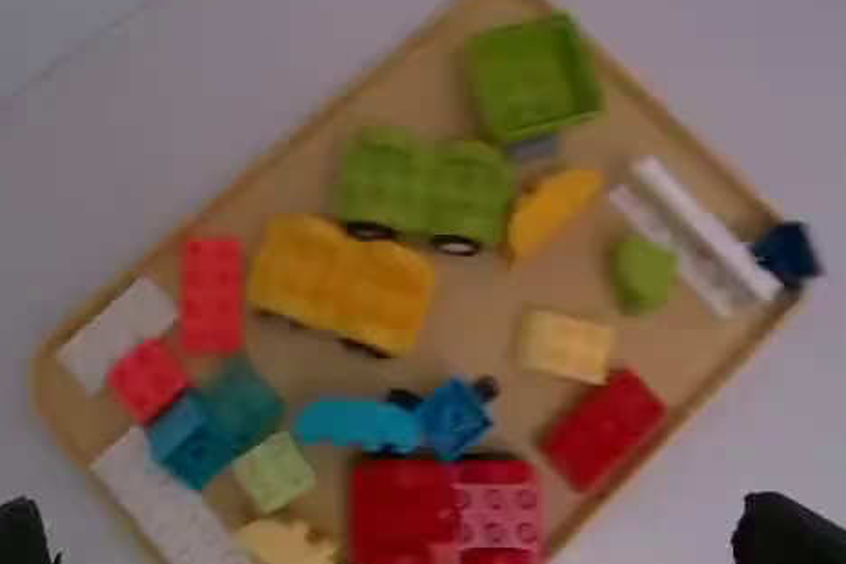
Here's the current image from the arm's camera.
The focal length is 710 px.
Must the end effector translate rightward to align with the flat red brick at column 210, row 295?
no
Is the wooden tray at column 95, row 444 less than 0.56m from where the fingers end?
yes
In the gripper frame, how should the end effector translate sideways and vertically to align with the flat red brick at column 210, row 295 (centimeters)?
Left: 10.1cm / down: 10.8cm.
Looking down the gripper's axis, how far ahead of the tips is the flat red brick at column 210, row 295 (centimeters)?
About 27.7cm.
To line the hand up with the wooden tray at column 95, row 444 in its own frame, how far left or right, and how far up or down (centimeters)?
Left: 15.9cm / down: 17.4cm.
